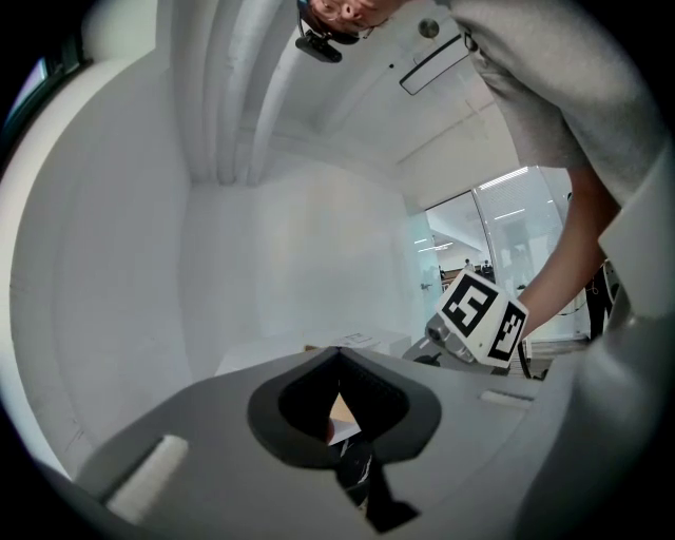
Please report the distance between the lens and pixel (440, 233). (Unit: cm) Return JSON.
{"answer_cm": 319.4}
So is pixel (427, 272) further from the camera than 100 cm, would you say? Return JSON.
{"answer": true}
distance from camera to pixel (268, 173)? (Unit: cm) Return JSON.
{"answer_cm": 118.1}
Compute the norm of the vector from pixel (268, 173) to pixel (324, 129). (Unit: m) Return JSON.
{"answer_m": 1.263}
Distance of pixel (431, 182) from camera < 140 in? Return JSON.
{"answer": true}
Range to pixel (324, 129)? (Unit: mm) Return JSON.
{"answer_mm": 1711}
